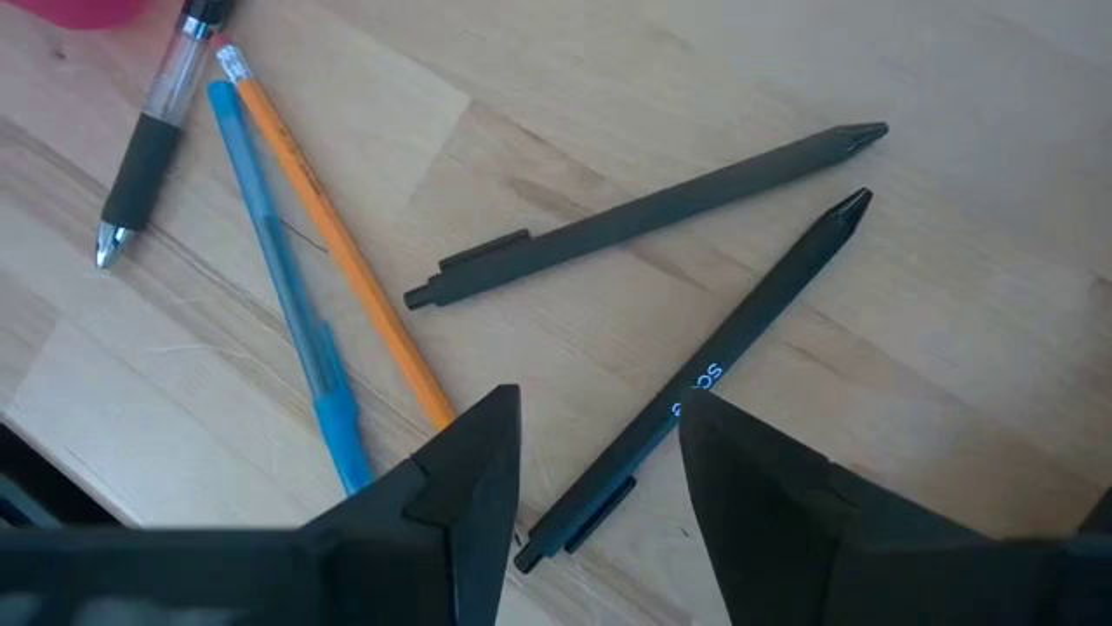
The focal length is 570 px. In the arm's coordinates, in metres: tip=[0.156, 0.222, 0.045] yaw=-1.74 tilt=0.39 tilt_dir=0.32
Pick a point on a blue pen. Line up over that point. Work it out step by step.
Blue pen: pixel (285, 277)
Spot straight below the gripper: (629, 373)
Offset right in the picture ≈ -0.111 m
Offset up in the picture ≈ 0.029 m
Picture right, in the arm's axes = (cos(yaw), sin(yaw)) = (cos(-1.74), sin(-1.74)) = (-0.168, -0.986)
Picture up, in the arm's axes = (-sin(yaw), cos(yaw)) = (0.986, -0.168)
Move = offset right * picture right + offset up * picture up = -0.111 * (-0.168, -0.986) + 0.029 * (0.986, -0.168) = (0.047, 0.105) m
New position = tip + move = (0.156, 0.222) + (0.047, 0.105) = (0.203, 0.327) m
Length of the move = sqrt(0.047^2 + 0.105^2) = 0.115 m
Lined up before moving (within 0.02 m)? 0.115 >= 0.02, so no
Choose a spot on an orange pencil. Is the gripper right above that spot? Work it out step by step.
Orange pencil: pixel (339, 261)
Spot straight below the gripper: (629, 373)
Offset right in the picture ≈ -0.093 m
Offset up in the picture ≈ 0.034 m
Picture right, in the arm's axes = (cos(yaw), sin(yaw)) = (cos(-1.74), sin(-1.74)) = (-0.168, -0.986)
Picture up, in the arm's axes = (-sin(yaw), cos(yaw)) = (0.986, -0.168)
Move = offset right * picture right + offset up * picture up = -0.093 * (-0.168, -0.986) + 0.034 * (0.986, -0.168) = (0.049, 0.086) m
New position = tip + move = (0.156, 0.222) + (0.049, 0.086) = (0.205, 0.308) m
Length of the move = sqrt(0.049^2 + 0.086^2) = 0.099 m
Lined up (within 0.02 m)? 0.099 >= 0.02, so no
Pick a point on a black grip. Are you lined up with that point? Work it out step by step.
Black grip: pixel (157, 148)
Spot straight below the gripper: (629, 373)
Offset right in the picture ≈ -0.161 m
Offset up in the picture ≈ 0.073 m
Picture right, in the arm's axes = (cos(yaw), sin(yaw)) = (cos(-1.74), sin(-1.74)) = (-0.168, -0.986)
Picture up, in the arm's axes = (-sin(yaw), cos(yaw)) = (0.986, -0.168)
Move = offset right * picture right + offset up * picture up = -0.161 * (-0.168, -0.986) + 0.073 * (0.986, -0.168) = (0.099, 0.146) m
New position = tip + move = (0.156, 0.222) + (0.099, 0.146) = (0.255, 0.368) m
Length of the move = sqrt(0.099^2 + 0.146^2) = 0.176 m
Lined up (within 0.02 m)? 0.176 >= 0.02, so no
